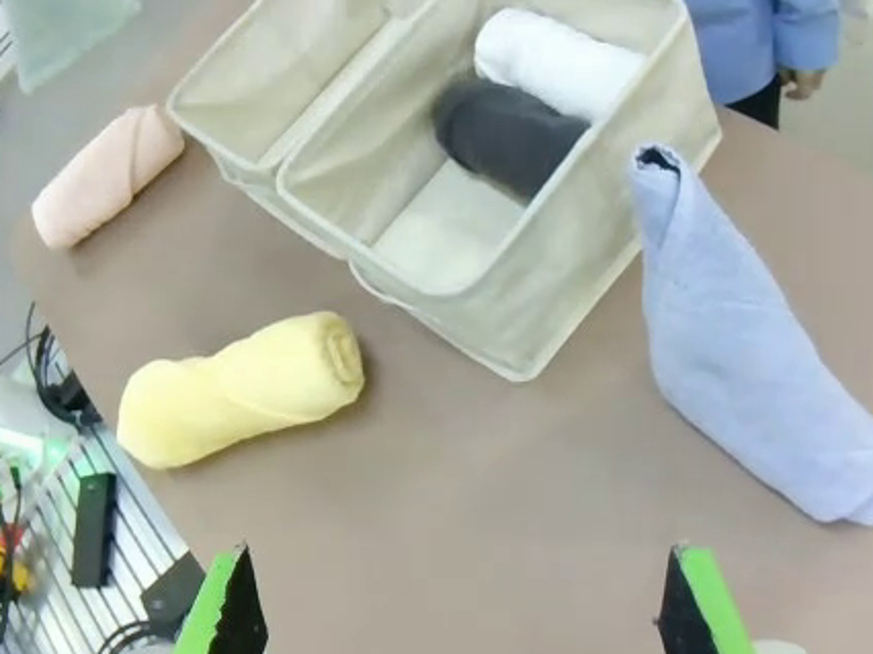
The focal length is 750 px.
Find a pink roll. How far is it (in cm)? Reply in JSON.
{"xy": [142, 142], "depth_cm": 81.5}
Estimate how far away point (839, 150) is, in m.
1.49
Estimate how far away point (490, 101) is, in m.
0.58
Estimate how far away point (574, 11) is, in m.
0.56
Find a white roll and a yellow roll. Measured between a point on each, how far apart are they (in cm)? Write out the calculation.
White roll: pixel (529, 52), depth ≈ 58.2 cm
Yellow roll: pixel (292, 374), depth ≈ 56.6 cm
Difference across the image ≈ 32.7 cm
Depth difference = 58.2 - 56.6 = 1.6 cm
Total distance = √(difference across the image² + depth difference²) = √(32.7² + 1.6²) = 32.7 cm
